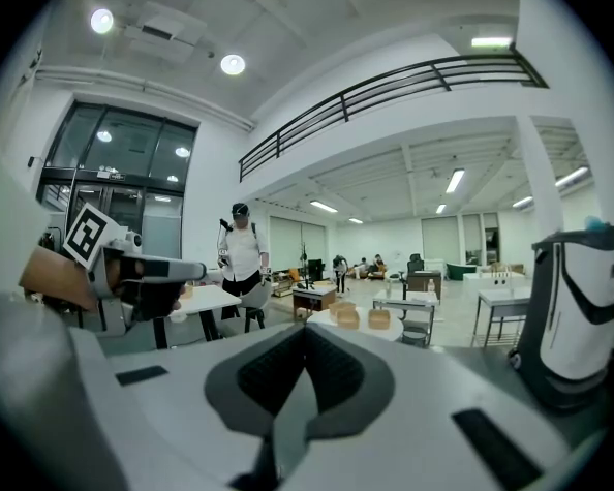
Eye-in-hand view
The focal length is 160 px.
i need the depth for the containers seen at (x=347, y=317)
Roughly 82 cm.
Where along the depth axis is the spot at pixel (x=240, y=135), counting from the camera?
Roughly 390 cm.
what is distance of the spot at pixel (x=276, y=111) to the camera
Roughly 321 cm.
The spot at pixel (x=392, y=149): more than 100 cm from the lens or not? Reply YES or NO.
YES.
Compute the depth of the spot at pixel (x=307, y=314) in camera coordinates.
Roughly 272 cm.
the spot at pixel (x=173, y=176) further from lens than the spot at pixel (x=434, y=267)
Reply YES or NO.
NO.
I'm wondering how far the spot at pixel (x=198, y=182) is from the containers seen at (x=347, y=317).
Roughly 413 cm.
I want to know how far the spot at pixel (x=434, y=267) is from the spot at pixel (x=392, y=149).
Roughly 487 cm.
